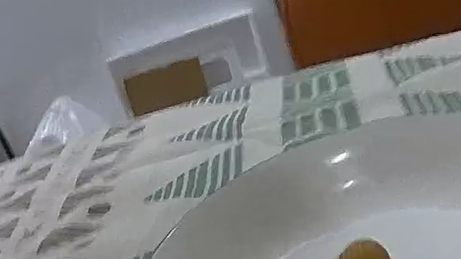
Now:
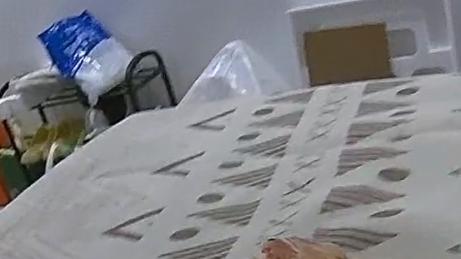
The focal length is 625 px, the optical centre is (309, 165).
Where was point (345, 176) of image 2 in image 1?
[65, 218]
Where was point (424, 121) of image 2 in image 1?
[139, 156]
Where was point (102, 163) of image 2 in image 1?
out of view
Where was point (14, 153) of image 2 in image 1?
out of view
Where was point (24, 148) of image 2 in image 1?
out of view
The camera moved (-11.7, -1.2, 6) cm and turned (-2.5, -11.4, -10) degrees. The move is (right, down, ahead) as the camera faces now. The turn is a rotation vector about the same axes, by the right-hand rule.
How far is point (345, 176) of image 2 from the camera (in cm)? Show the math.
Match in image 1: (65, 218)
Lens distortion: too large to triangulate
Estimated depth ≈ 40.1 cm
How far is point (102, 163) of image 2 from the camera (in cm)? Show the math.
Match in image 1: out of view, so can't triangulate
Estimated depth ≈ 53.5 cm
